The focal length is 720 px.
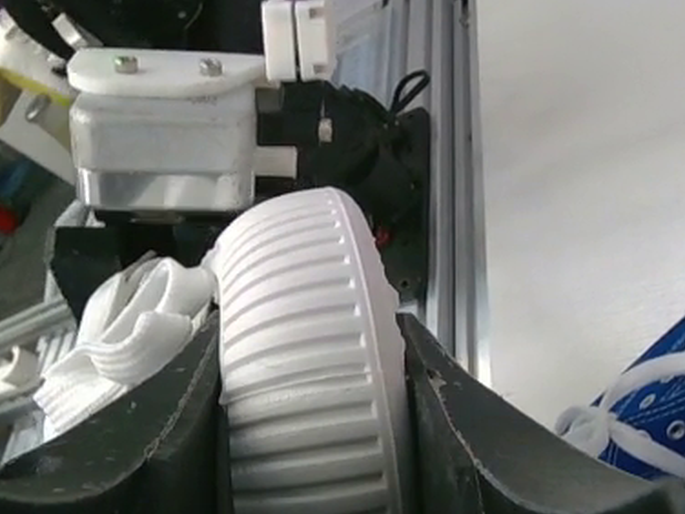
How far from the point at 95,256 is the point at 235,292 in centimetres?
11.2

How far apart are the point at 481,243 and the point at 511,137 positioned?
0.318 feet

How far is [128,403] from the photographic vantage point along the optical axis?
95 mm

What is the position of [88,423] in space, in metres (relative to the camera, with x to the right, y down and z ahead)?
(-0.031, 0.021, 0.088)

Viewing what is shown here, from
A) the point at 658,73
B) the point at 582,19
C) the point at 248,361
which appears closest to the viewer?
the point at 248,361

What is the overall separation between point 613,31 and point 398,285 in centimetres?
26.2

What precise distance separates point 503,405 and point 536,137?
491 millimetres

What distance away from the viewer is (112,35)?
9.43 inches

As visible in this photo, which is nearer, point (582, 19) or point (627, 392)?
point (627, 392)

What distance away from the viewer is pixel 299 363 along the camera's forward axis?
106 mm

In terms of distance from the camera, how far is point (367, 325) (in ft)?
0.36

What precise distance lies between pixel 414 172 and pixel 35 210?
3.58 meters

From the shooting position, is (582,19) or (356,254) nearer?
(356,254)

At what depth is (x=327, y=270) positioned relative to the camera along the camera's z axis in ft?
0.39

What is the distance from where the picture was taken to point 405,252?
1.875ft

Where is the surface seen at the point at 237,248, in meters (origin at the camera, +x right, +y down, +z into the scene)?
(-0.019, -0.002, 0.130)

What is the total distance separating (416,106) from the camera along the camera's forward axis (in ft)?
2.21

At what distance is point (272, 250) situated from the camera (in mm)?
124

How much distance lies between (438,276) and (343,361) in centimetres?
44.2

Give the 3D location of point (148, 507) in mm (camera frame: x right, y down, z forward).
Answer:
(-19, 25, 71)

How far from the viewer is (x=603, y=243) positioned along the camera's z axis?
471mm

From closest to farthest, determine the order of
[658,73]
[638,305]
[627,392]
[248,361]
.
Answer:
[248,361], [627,392], [638,305], [658,73]

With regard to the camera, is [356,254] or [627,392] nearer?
[356,254]
